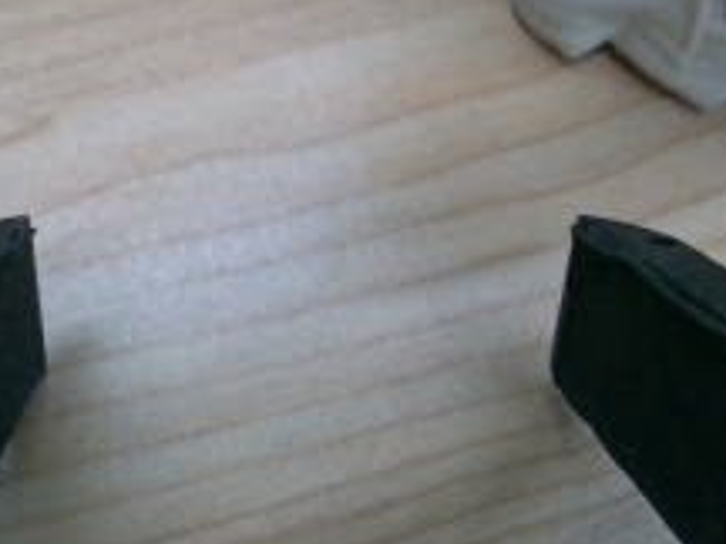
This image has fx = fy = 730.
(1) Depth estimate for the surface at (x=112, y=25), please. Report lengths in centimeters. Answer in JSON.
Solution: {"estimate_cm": 12}
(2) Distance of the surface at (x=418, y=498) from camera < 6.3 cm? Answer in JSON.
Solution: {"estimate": false}
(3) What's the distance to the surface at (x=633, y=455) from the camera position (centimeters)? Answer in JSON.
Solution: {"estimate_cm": 9}
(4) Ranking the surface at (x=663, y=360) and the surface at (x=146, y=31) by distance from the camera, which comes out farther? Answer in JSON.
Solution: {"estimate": "surface at (x=146, y=31)"}
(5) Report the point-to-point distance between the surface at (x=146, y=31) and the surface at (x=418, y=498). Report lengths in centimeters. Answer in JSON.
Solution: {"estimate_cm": 9}
